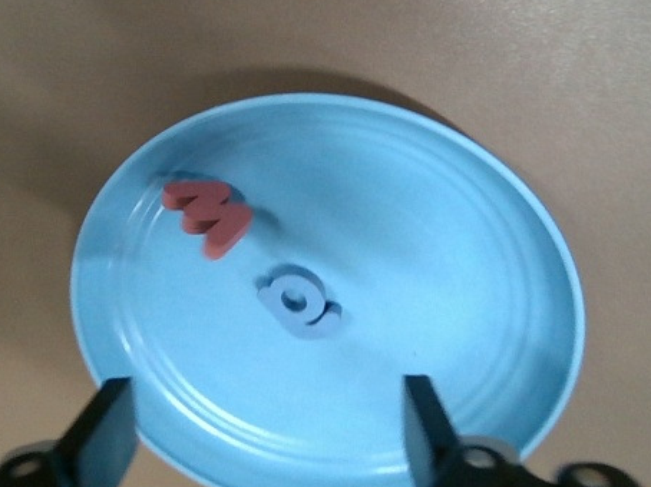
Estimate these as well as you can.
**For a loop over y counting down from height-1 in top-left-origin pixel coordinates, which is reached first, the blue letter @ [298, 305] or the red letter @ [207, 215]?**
The blue letter

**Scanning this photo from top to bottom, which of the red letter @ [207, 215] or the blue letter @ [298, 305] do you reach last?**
The blue letter

